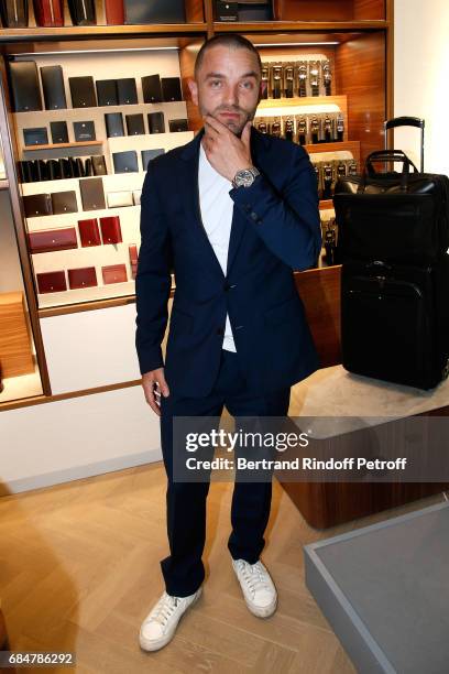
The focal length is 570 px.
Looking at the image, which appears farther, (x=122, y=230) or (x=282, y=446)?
(x=122, y=230)

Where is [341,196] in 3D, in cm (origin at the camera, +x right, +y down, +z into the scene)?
(45, -54, 220)

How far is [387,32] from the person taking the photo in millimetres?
2668

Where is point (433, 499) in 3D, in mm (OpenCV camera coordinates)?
(842, 656, 2316)

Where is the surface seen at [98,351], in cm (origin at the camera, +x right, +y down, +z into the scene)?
(-57, 7, 258)

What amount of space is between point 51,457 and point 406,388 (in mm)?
1582

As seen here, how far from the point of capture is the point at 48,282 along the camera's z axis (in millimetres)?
2551

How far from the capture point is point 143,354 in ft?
5.53

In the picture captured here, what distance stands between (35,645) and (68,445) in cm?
99

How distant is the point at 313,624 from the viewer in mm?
1764

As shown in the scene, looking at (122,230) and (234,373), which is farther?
(122,230)

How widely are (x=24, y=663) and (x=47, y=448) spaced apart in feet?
3.39

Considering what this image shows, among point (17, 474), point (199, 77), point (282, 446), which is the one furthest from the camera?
point (17, 474)

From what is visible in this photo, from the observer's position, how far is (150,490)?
8.38 ft

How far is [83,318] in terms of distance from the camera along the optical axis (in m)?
2.52

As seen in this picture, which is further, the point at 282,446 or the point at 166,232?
the point at 282,446

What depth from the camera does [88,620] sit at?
1.84 m

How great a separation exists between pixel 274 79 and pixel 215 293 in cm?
172

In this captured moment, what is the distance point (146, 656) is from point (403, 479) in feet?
3.73

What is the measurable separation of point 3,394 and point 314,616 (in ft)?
5.25

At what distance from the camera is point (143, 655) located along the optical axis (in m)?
1.70

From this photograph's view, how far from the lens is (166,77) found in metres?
2.67

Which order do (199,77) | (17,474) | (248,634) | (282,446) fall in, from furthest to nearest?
(17,474), (282,446), (248,634), (199,77)
